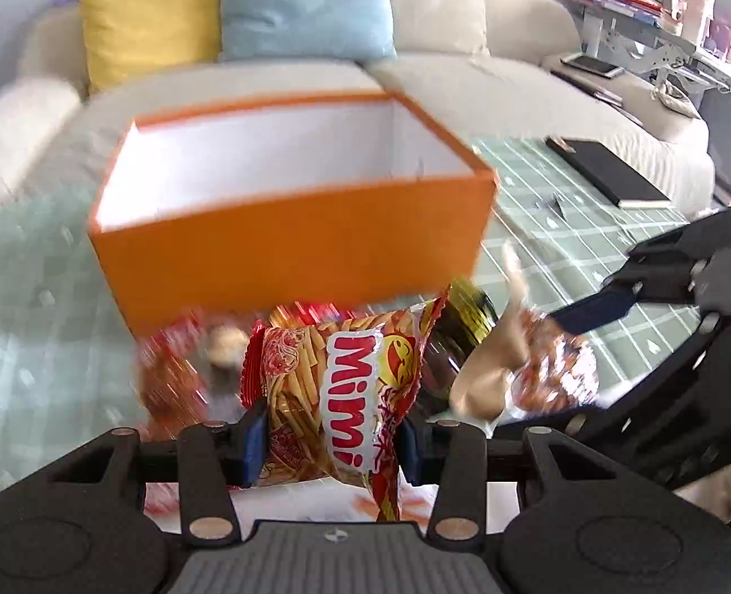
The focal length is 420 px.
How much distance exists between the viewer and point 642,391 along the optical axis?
0.420ft

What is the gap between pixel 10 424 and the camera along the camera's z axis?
0.228m

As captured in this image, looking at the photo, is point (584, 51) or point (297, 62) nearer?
point (297, 62)

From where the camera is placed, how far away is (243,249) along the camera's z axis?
10.48 inches

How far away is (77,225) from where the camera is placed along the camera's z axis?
0.404 m

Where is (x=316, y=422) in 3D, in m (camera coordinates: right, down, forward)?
(-0.015, 0.038, 0.122)

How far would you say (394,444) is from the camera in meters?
0.118

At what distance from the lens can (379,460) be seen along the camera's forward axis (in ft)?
0.382

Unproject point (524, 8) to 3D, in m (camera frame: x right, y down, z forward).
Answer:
(0.581, -1.018, 1.147)

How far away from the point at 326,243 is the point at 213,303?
0.093 metres

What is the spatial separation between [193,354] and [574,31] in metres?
1.729

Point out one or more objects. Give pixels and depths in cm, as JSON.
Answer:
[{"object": "open orange box", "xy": [288, 247], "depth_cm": 27.7}, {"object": "black notebook", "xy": [609, 170], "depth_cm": 58.0}, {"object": "blurred meat snack pack", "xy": [171, 376], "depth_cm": 24.4}]

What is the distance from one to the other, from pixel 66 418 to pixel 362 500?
0.730 feet

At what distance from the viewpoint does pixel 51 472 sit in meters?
0.063

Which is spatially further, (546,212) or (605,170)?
(605,170)

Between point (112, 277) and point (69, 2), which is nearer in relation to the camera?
point (112, 277)

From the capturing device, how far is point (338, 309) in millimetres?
334

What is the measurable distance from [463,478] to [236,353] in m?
0.218
